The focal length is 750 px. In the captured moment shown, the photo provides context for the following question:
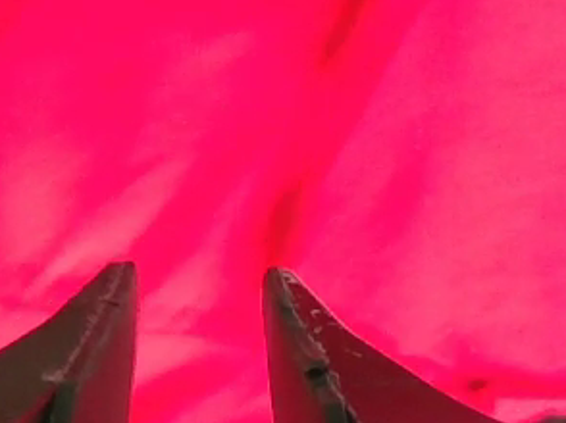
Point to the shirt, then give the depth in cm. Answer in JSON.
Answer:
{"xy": [401, 66], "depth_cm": 24.6}

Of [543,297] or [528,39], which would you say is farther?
[543,297]

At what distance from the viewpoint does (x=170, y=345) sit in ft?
0.803

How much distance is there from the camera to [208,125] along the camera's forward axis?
0.757 ft

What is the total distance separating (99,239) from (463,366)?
0.146 meters

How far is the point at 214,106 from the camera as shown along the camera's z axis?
230 millimetres

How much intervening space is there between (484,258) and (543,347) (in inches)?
1.95

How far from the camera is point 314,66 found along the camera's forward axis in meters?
0.236

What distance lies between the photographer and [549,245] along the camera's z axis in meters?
0.289

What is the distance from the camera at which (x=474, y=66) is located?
25.6 cm

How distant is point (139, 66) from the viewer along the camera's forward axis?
218mm

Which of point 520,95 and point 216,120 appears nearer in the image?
point 216,120

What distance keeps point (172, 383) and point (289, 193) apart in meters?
0.074

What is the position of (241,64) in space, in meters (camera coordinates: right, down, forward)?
(-0.013, -0.045, 0.228)

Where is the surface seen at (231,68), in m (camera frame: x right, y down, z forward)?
(-0.016, -0.044, 0.228)

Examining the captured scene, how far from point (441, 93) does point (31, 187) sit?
0.136 metres

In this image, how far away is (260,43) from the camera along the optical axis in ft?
0.748
